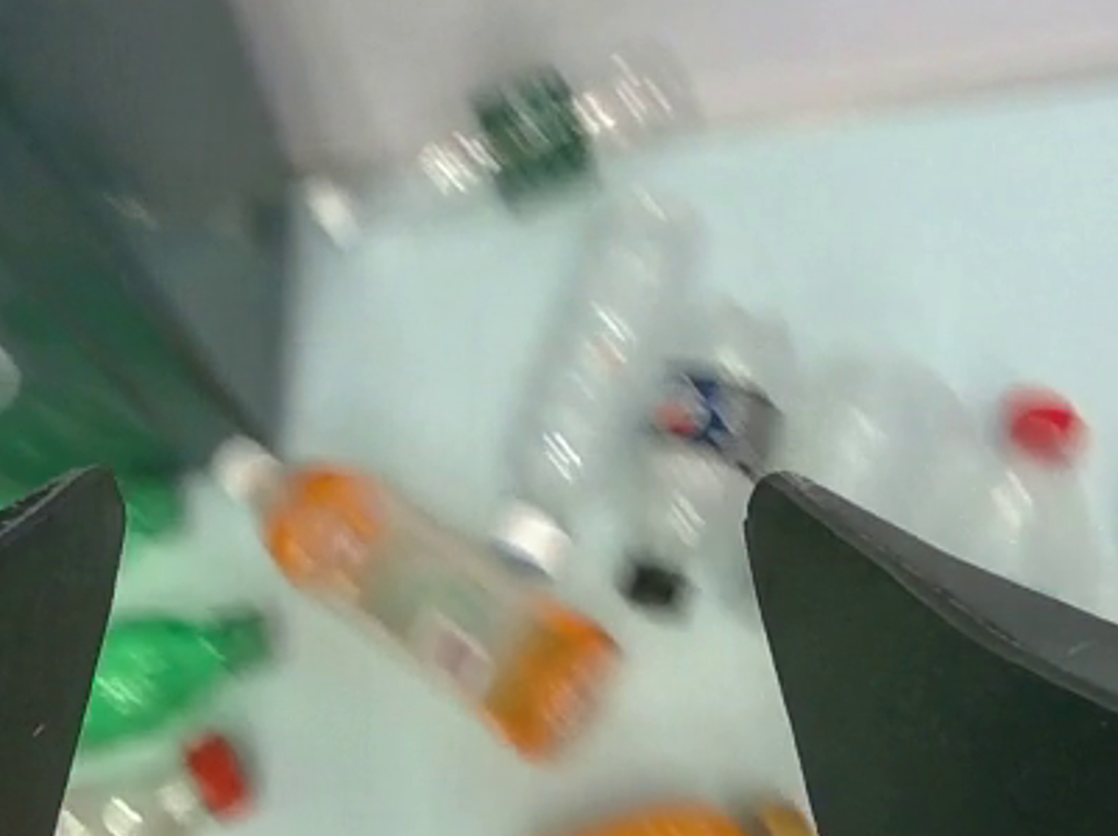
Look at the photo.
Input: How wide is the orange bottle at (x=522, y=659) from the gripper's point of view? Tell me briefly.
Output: Something like 5.5 centimetres.
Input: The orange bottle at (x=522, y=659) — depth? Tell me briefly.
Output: The camera is 46.0 centimetres from the orange bottle at (x=522, y=659).
